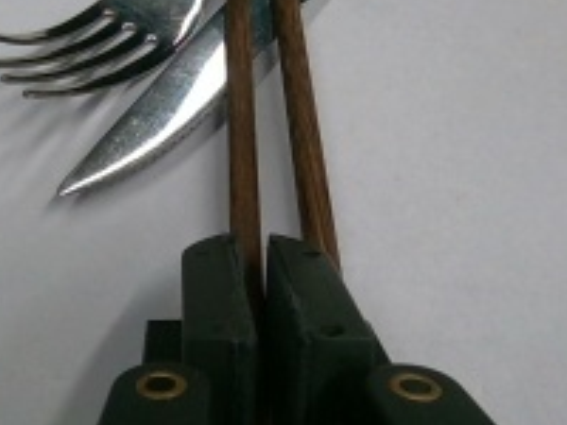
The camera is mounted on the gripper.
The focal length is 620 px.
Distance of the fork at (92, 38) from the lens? About 134 mm.
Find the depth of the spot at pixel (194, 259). 91 mm.
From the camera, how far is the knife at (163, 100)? Roughly 128 mm.
